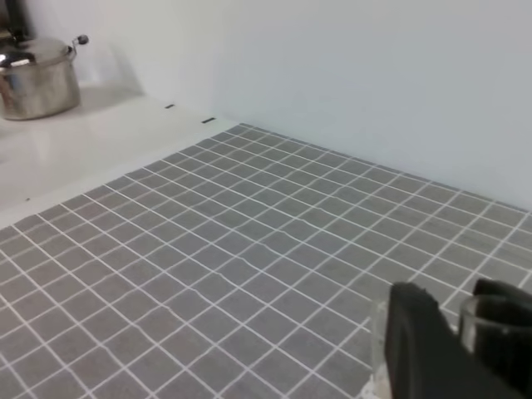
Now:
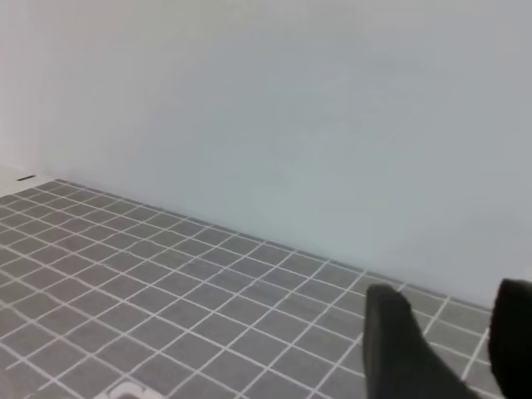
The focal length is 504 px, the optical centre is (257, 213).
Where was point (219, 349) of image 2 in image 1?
[454, 289]
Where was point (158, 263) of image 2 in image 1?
[368, 208]
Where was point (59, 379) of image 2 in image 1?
[330, 304]
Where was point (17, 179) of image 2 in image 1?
[202, 122]
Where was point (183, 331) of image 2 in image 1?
[416, 271]
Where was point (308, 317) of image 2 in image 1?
[527, 265]
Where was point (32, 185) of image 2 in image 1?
[222, 129]
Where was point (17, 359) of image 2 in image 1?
[288, 286]
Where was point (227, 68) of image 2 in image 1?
[442, 28]
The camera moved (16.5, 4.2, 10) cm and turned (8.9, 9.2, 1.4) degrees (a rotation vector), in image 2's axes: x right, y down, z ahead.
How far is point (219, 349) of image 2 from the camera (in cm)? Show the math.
In image 1: (454, 289)
Lens distortion: small
With the camera's turn undone = (454, 289) rotated by (-8.9, -9.2, -1.4) degrees = (373, 362)
Parallax in x = 373 - 219 = 154 px
Pixels from centre = 373 - 257 = 116 px
Depth = (focal length × move right - pixels from centre × move ahead) / parallax = (504 × 16.5 - 116 × 10) / 154 = (8316 - 1160) / 154 = 7156 / 154 = 46.5 cm
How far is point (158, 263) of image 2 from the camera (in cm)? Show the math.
In image 1: (368, 208)
Lens distortion: small
With the camera's turn undone = (368, 208) rotated by (-8.9, -9.2, -1.4) degrees = (287, 284)
Parallax in x = 287 - 158 = 129 px
Pixels from centre = 287 - 257 = 30 px
Depth = (focal length × move right - pixels from centre × move ahead) / parallax = (504 × 16.5 - 30 × 10) / 129 = (8316 - 300) / 129 = 8016 / 129 = 62.1 cm
